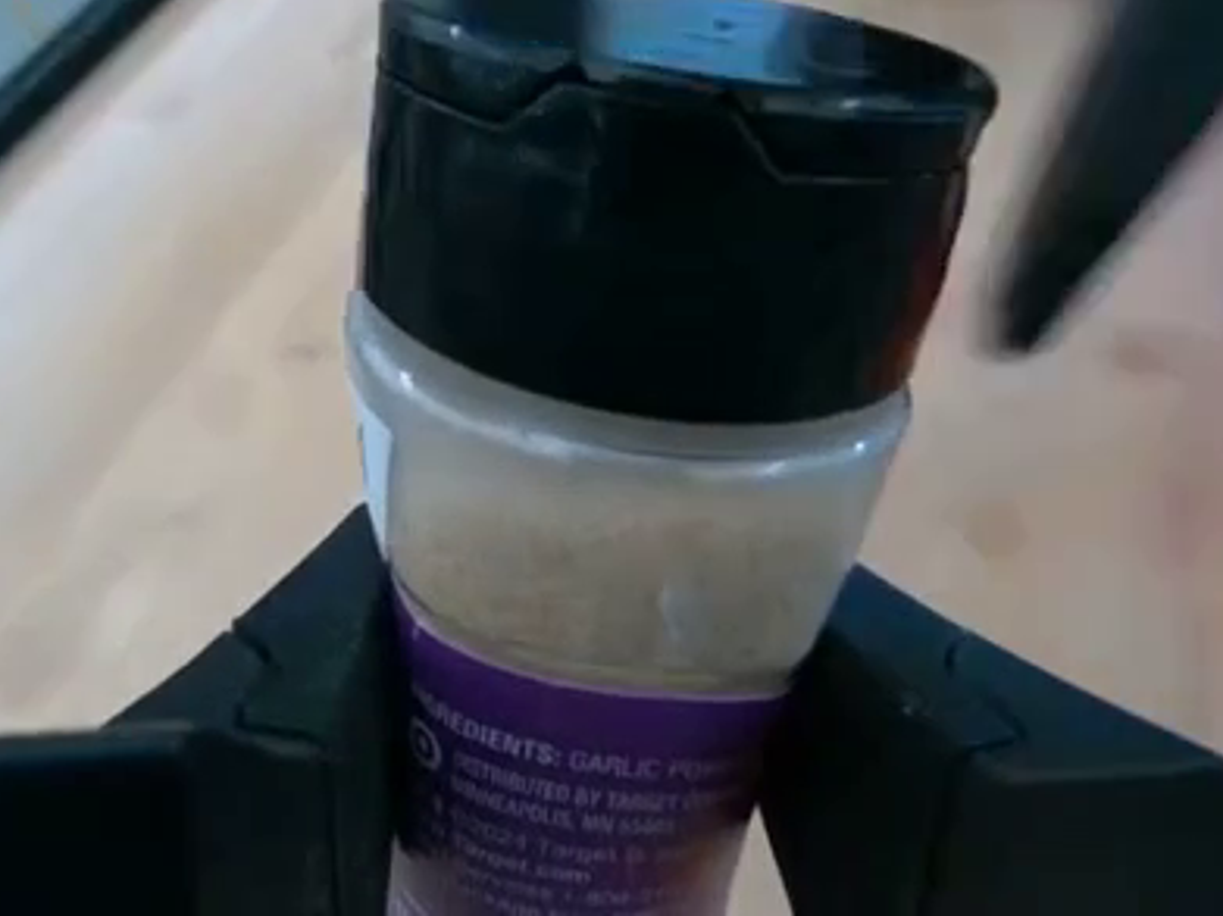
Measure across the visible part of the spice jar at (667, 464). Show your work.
True size ≈ 3.8 cm
Edges: (360, 430), (876, 488)
Size in pixels = √((876 − 360)² + (488 − 430)²) = 519 px
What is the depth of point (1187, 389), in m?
0.314
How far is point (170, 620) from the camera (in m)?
0.315
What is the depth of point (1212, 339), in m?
0.323
